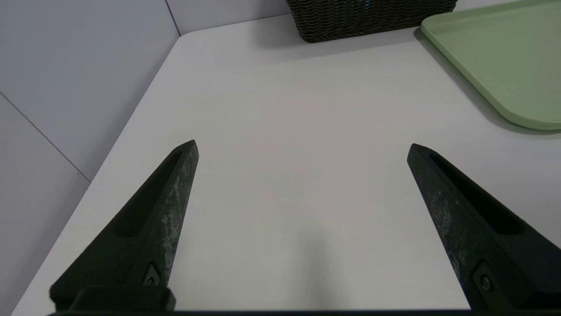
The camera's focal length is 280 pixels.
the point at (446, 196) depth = 9.4 centimeters.
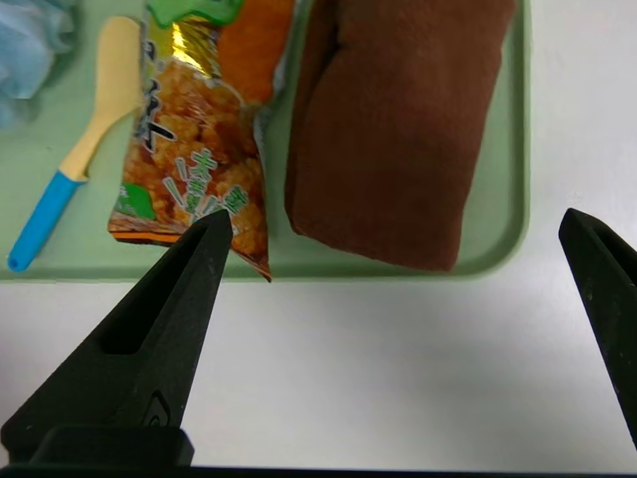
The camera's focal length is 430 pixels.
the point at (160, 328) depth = 8.0 centimeters.
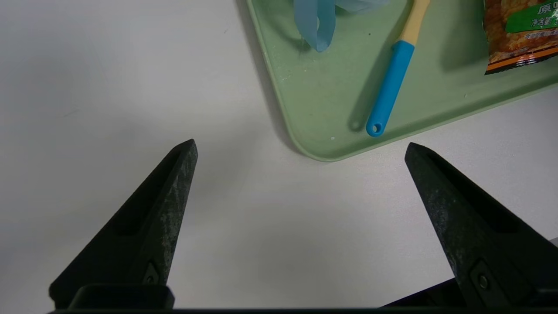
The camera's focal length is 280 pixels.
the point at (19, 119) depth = 19.8 centimeters.
